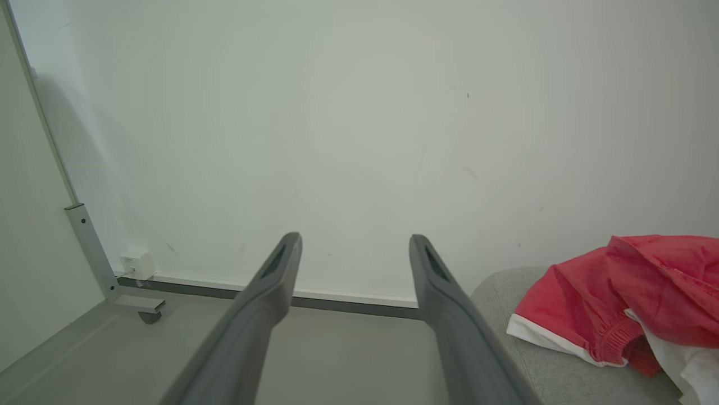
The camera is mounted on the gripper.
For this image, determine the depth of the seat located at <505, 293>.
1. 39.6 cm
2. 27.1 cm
1
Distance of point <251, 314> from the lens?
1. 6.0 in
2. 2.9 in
2
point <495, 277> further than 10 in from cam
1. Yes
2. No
1
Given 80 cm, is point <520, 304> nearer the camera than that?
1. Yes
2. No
1
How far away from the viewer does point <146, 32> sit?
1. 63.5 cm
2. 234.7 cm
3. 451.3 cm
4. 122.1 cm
1
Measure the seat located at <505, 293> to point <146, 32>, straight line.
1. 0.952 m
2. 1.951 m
1
